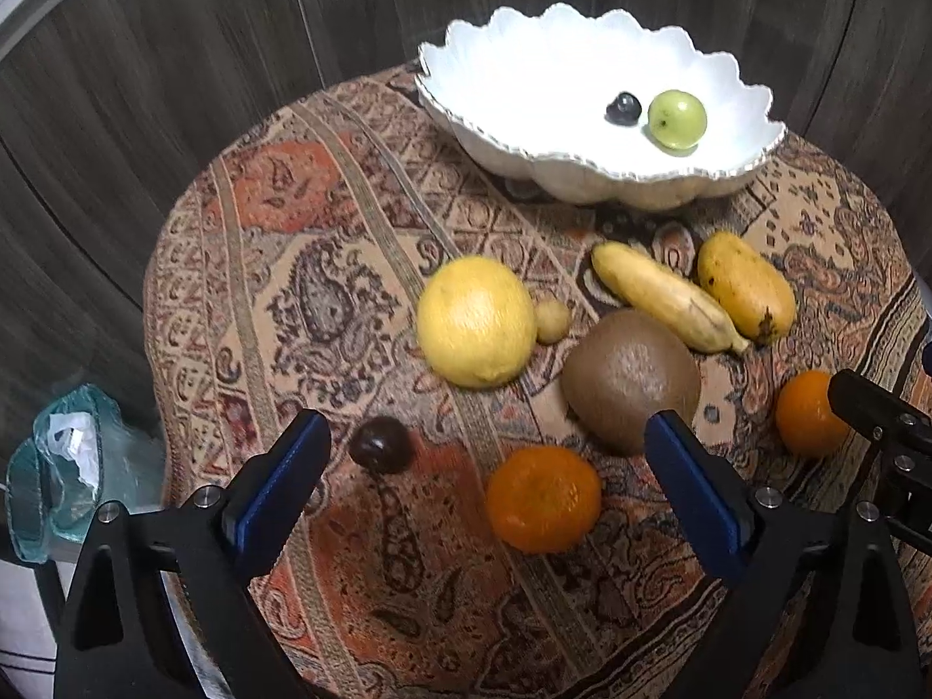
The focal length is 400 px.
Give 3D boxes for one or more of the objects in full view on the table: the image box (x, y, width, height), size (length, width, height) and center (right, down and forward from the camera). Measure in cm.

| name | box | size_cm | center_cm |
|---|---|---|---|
| small tan round fruit | [416, 256, 120, 133] | [5.0, 4.8, 4.8] | [0.6, -0.7, 18.3] |
| yellow mango | [697, 231, 99, 113] | [6.9, 3.8, 3.6] | [15.2, -2.6, 18.7] |

